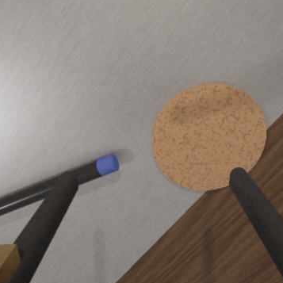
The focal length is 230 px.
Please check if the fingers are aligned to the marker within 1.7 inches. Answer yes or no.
No.
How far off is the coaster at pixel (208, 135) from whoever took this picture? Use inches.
About 7.2 inches.
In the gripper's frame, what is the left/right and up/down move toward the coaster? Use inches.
Right 1.7 inches, up 0.1 inches.
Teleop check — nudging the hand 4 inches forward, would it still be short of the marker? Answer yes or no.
No.
